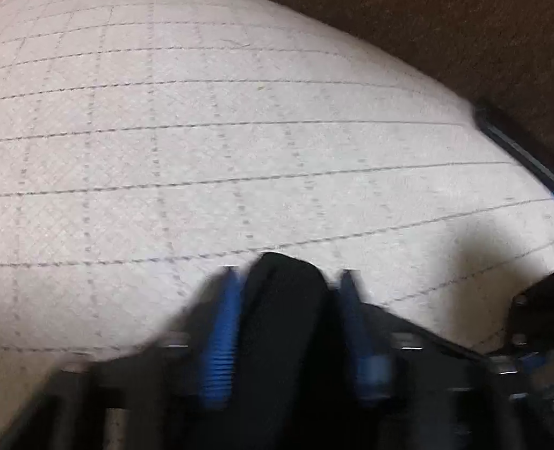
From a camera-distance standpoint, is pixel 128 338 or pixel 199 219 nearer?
pixel 128 338

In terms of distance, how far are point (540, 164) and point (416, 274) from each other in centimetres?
18.7

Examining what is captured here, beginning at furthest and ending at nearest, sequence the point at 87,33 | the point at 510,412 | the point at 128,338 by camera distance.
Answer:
the point at 87,33 → the point at 128,338 → the point at 510,412

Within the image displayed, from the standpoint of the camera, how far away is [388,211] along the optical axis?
170mm

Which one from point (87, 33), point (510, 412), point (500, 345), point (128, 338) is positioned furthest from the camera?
point (87, 33)

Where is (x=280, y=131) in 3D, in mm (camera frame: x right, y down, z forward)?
(2, -52, 182)

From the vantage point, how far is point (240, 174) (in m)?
0.16

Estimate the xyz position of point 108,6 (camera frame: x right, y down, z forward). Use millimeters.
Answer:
(-149, -186, 215)

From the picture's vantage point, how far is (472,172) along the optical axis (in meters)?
0.21

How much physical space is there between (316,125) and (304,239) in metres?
0.08

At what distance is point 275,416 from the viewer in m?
0.09

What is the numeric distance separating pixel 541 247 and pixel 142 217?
0.26 meters

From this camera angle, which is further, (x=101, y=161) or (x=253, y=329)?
(x=101, y=161)

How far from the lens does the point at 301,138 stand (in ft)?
0.60

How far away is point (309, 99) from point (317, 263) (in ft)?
0.37

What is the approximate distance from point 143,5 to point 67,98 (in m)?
0.13

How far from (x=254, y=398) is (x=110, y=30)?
0.26m

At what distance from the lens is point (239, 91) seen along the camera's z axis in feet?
0.63

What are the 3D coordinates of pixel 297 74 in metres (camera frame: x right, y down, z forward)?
(0.014, -0.105, 0.216)

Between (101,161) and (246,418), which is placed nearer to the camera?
(246,418)

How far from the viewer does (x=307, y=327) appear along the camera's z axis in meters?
0.11

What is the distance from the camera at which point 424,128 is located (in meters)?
0.22

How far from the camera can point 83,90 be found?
163 mm
